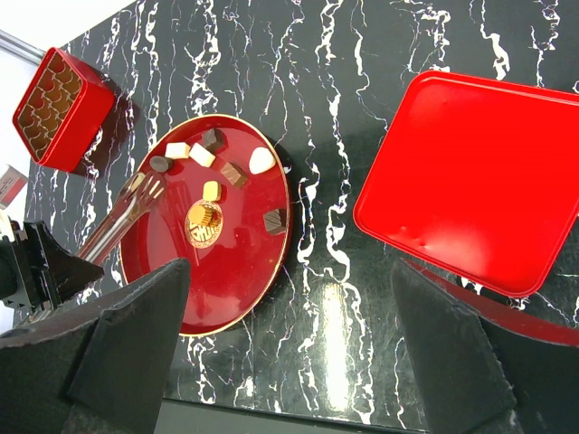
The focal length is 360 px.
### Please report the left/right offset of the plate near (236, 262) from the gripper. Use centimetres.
Estimate: 7.1 cm to the left.

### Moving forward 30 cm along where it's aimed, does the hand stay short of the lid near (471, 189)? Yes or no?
no

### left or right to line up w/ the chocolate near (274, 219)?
For the chocolate near (274, 219), it's left.

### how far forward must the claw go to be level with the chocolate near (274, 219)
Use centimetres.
The chocolate near (274, 219): 19.5 cm.

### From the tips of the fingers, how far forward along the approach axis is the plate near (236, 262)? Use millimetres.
That'd be 176 mm.

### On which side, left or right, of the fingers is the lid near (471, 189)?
Looks like right.

